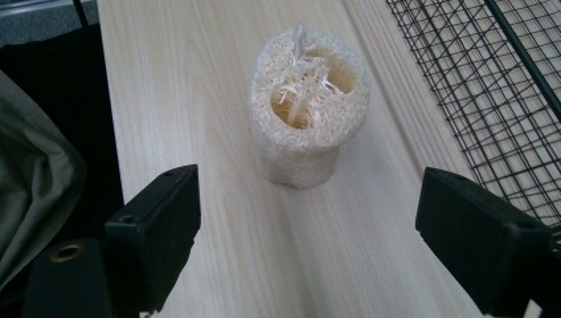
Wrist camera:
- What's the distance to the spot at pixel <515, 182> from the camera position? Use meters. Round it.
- 0.21 meters
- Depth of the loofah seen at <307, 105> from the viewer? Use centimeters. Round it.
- 14 centimeters
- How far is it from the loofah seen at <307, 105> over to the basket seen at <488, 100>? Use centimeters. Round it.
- 18 centimeters
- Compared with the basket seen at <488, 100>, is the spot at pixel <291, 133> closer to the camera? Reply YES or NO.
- YES
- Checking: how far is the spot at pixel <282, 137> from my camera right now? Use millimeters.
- 134 millimeters
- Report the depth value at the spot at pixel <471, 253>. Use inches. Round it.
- 3 inches
